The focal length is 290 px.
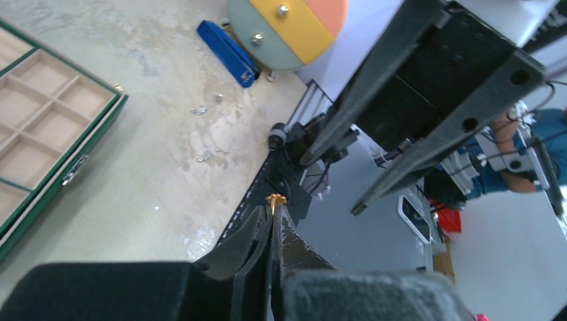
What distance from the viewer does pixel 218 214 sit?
1.439 feet

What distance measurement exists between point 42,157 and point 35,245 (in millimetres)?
89

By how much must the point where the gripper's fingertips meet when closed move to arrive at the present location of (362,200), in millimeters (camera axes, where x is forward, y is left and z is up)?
(17, -51, 3)

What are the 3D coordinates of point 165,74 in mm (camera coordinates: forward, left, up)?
(480, 205, 149)

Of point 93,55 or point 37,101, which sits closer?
point 37,101

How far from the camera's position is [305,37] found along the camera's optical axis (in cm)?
58.3

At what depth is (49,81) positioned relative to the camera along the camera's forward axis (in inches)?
12.38

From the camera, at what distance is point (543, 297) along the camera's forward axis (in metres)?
2.08

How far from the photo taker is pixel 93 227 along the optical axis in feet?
1.06

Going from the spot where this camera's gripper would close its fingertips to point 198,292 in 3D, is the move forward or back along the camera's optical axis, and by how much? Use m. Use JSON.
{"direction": "back", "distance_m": 0.113}

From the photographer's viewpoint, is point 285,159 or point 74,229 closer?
point 74,229

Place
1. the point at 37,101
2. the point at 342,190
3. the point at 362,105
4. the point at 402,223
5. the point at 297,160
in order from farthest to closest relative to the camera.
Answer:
the point at 402,223
the point at 342,190
the point at 297,160
the point at 37,101
the point at 362,105

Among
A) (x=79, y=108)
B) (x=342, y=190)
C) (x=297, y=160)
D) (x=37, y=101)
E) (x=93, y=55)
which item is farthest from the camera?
(x=342, y=190)

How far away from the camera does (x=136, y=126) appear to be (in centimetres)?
40.9

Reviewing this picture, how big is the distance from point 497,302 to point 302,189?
8.339 feet

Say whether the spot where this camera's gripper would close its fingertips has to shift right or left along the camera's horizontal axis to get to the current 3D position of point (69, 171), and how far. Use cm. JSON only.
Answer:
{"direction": "left", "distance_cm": 20.7}

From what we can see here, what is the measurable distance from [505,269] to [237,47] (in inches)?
110.14

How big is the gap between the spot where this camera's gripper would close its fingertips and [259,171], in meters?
0.39

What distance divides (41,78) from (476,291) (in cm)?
300.4

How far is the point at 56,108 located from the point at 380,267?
0.65 meters

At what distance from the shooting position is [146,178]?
0.39 metres

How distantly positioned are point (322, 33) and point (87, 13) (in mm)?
400

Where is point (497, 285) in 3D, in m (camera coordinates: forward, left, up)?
(2.297, -1.700, -0.991)

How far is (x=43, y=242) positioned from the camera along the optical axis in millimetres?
290

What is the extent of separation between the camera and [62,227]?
305 millimetres

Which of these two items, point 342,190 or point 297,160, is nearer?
point 297,160

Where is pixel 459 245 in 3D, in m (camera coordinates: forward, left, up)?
(2.698, -1.629, -0.781)
